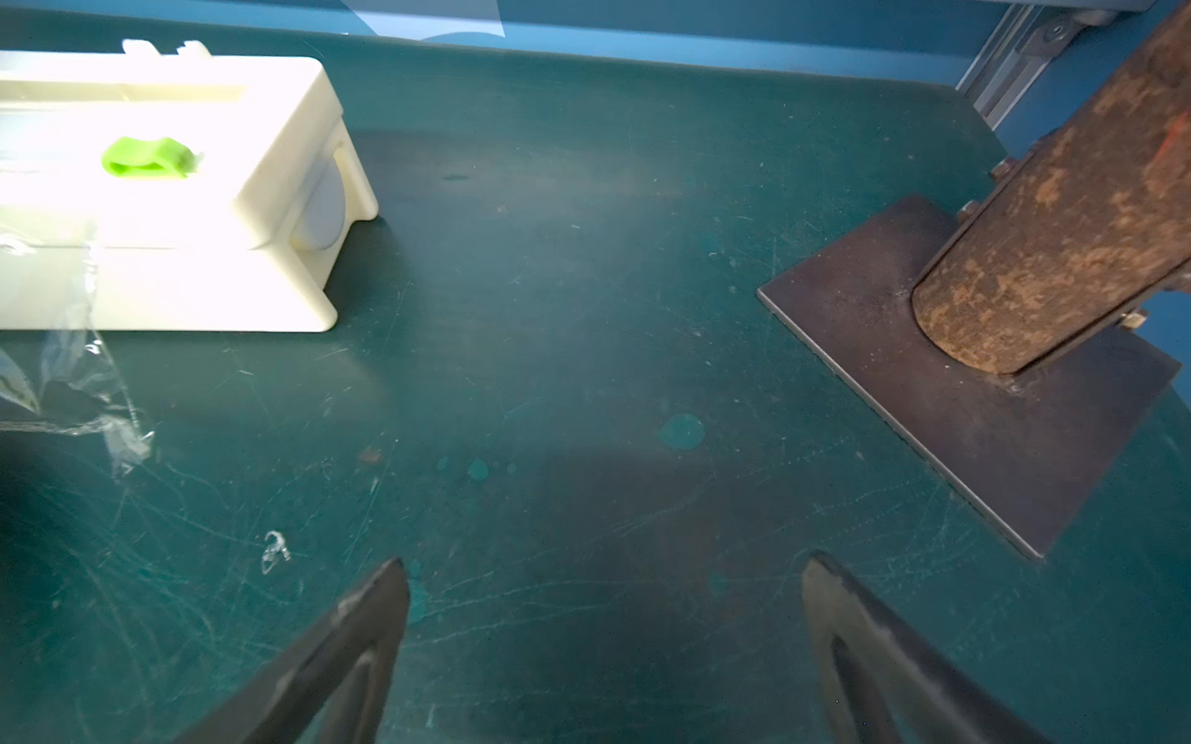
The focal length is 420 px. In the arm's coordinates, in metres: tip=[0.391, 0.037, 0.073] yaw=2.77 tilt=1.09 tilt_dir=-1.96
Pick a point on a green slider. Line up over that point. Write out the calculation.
Green slider: at (134, 159)
Going straight down, the gripper lands at: (588, 627)
Gap right in the picture ≈ -0.161 m
Gap up in the picture ≈ 0.120 m
Picture right, in the arm's axes = (cos(yaw), sin(yaw)) = (cos(2.77), sin(2.77)) = (-0.932, 0.363)
Picture up, in the arm's axes = (-sin(yaw), cos(yaw)) = (-0.363, -0.932)
Move = gap right × picture right + gap up × picture up = -0.161 × (-0.932, 0.363) + 0.120 × (-0.363, -0.932) = (0.106, -0.170) m
Goal = tip + move = (0.391, 0.037) + (0.106, -0.170) = (0.497, -0.133) m
Distance to move = √(0.106² + (-0.170)²) = 0.200 m
Lined up already (within 0.02 m)? 0.200 ≥ 0.02, so no
